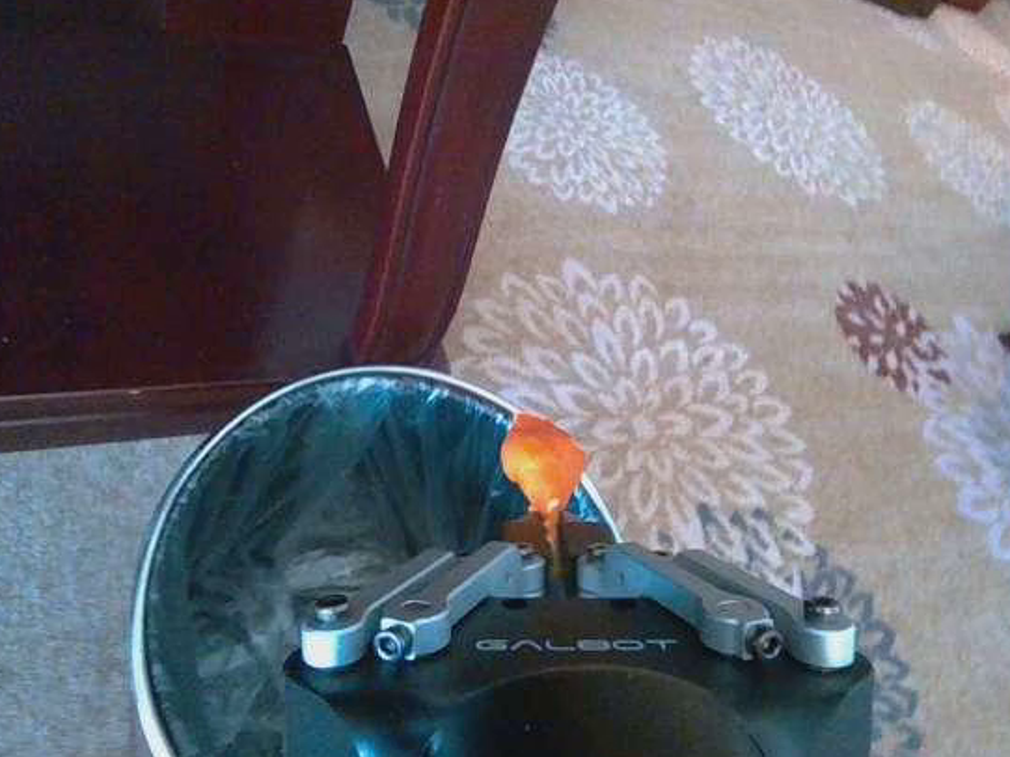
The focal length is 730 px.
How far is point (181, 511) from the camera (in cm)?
31.3
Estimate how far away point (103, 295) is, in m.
0.550
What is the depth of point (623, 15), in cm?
126.7
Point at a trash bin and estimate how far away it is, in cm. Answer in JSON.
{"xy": [356, 468], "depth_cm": 44.9}
